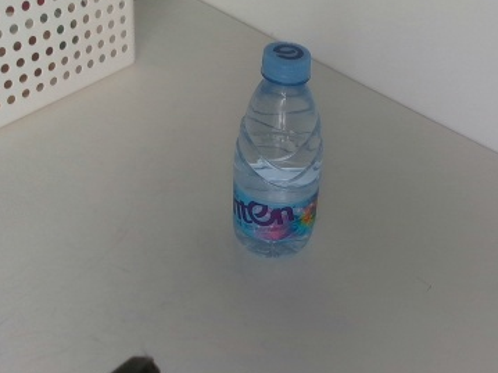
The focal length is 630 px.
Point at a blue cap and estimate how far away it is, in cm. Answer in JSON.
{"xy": [286, 56], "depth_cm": 41.1}
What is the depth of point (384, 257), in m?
0.518
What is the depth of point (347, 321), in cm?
46.3
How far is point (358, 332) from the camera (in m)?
0.456
